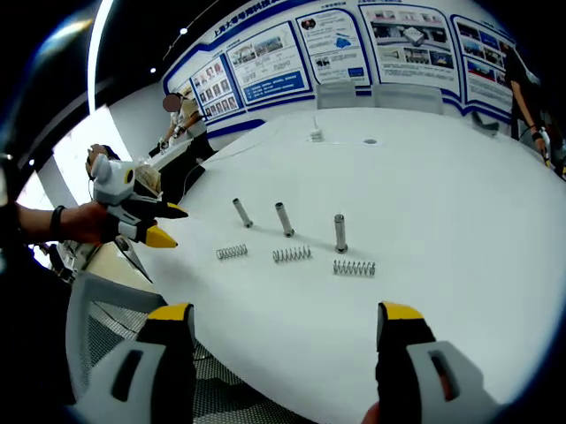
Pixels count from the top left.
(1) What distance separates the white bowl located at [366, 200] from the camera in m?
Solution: I can't tell, because I don't see any white bowl.
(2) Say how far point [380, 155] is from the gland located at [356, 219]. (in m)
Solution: I can't find the gland in this picture.
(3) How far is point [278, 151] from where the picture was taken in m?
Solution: Point [278, 151] sits about 0.584 m away.
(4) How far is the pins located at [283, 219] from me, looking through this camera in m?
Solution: The pins located at [283, 219] sits about 0.265 m away.
